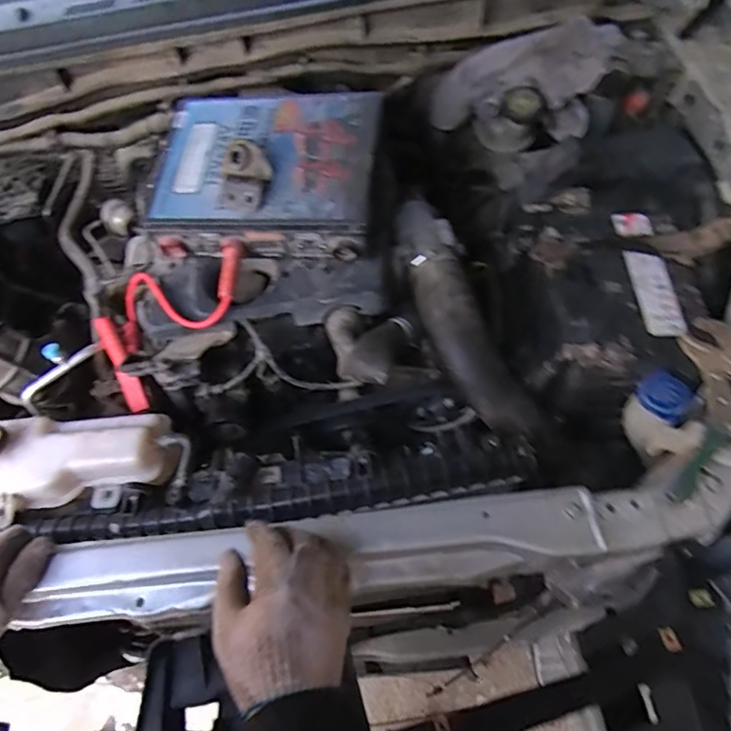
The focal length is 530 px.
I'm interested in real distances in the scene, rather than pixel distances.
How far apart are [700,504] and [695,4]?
2.387 ft

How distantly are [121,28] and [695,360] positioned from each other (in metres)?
0.910

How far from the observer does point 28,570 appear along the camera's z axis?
1.666 feet

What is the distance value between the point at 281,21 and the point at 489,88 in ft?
1.055

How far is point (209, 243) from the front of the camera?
0.690 m

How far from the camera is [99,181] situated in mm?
1063

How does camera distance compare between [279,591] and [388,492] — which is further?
[388,492]

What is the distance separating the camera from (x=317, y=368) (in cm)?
76.2

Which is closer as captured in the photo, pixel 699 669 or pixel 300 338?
pixel 699 669

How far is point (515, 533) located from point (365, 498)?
0.164 m

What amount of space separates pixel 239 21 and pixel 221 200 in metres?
0.307

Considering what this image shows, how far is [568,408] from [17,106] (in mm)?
977

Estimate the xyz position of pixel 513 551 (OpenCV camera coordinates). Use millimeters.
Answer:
(142, 180, 511)

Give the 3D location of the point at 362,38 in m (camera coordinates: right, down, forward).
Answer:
(-0.005, -0.495, 0.810)

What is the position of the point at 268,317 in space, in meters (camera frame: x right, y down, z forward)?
(-0.128, -0.062, 0.688)

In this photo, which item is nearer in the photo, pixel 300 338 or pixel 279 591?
pixel 279 591

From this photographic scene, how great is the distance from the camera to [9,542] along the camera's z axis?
51.8 centimetres

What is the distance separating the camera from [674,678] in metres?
0.496

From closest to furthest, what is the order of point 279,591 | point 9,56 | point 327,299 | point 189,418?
point 279,591 → point 327,299 → point 189,418 → point 9,56

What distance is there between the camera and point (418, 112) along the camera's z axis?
946 millimetres

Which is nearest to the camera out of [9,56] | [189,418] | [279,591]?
[279,591]

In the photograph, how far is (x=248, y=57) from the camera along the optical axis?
2.677 feet

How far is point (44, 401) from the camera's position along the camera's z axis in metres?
0.737
